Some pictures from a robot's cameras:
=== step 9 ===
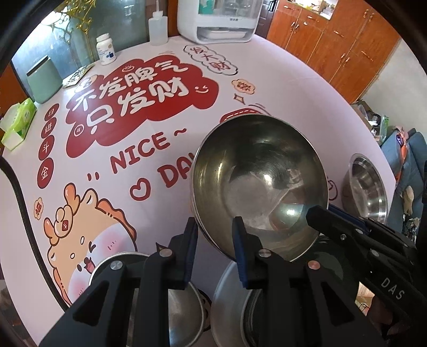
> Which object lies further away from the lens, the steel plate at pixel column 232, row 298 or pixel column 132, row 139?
Out of the steel plate at pixel column 232, row 298 and pixel column 132, row 139, the one further from the camera is pixel column 132, row 139.
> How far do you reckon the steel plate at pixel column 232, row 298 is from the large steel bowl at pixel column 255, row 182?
The large steel bowl at pixel column 255, row 182 lies at a distance from the steel plate at pixel column 232, row 298 of about 5.1 in.
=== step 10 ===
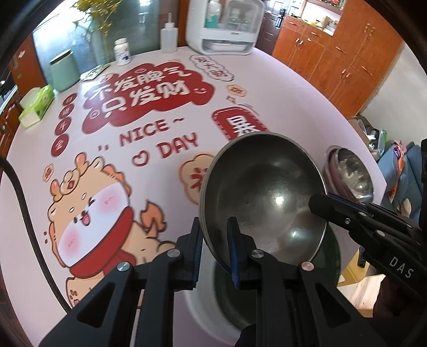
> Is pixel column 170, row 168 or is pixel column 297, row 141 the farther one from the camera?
Of pixel column 170, row 168 and pixel column 297, row 141, the one with the larger depth is pixel column 297, row 141.
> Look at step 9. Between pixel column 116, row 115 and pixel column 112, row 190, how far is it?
Going straight from pixel column 112, row 190 to pixel column 116, row 115 covers 5.7 in.
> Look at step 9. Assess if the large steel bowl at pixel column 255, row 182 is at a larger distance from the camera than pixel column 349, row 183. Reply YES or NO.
NO
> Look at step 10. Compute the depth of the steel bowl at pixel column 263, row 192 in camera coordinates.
The picture puts the steel bowl at pixel column 263, row 192 at a depth of 5.3 in.
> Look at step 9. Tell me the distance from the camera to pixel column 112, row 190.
Judging by eye, pixel column 112, row 190 is 7.6 in from the camera.
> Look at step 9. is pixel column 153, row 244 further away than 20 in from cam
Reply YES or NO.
NO
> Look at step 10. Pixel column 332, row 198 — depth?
Looking through the camera, pixel column 332, row 198 is about 4.1 in away.
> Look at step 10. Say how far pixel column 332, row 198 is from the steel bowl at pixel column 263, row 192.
Measured point to point, pixel column 332, row 198 and the steel bowl at pixel column 263, row 192 are 2.4 in apart.
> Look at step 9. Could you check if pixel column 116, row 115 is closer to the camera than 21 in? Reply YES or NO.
YES
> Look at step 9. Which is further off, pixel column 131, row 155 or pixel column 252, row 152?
Of pixel column 131, row 155 and pixel column 252, row 152, the one with the larger depth is pixel column 131, row 155.
